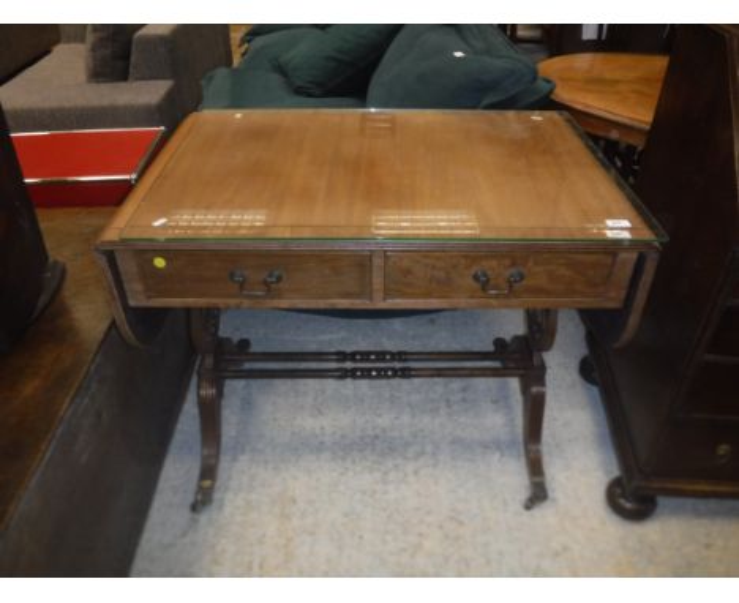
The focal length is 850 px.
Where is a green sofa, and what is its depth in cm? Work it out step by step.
Position in the image: (378, 70)
Opposite edges: (210, 73), (551, 82)
Apparent span = sqrt((551 - 210)^2 + (82 - 73)^2) = 341 px
Physical span: about 100.9 cm
Depth = focal length * physical span / apparent span = 850 * 100.9 / 341 = 251.5 cm
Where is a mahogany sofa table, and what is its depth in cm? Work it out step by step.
Position in the image: (376, 242)
Opposite edges: (97, 247), (656, 237)
Apparent span = sqrt((656 - 97)^2 + (247 - 237)^2) = 559 px
Physical span: about 106.3 cm
Depth = focal length * physical span / apparent span = 850 * 106.3 / 559 = 161.6 cm
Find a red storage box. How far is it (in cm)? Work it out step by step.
Position in the image: (84, 164)
Opposite edges: (24, 172), (157, 150)
Apparent span = sqrt((157 - 24)^2 + (172 - 150)^2) = 135 px
Physical span: about 33.6 cm
Depth = focal length * physical span / apparent span = 850 * 33.6 / 135 = 211.6 cm
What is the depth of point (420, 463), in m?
2.088
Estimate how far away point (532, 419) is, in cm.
203.0
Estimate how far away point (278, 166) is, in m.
1.753
